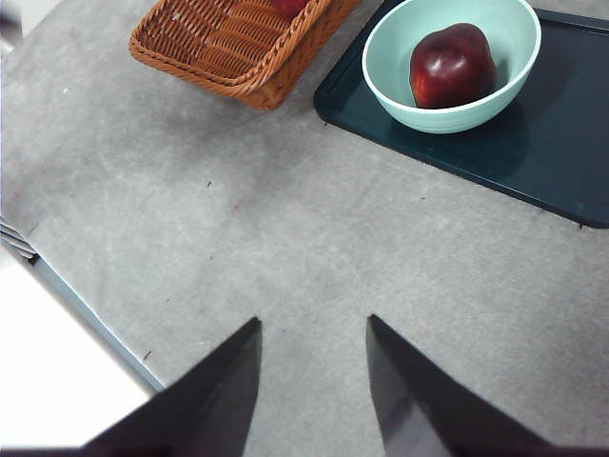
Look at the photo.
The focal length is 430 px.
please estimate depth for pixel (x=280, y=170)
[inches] Roughly 15.0 inches from the viewpoint.
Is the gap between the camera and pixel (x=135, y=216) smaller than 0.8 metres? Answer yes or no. Yes
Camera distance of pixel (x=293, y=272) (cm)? 33.1 centimetres or so.
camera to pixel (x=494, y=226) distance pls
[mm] Estimated at 297 millimetres.
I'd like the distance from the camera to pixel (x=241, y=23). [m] 0.481 metres from the camera.
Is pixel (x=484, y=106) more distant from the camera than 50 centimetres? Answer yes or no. No
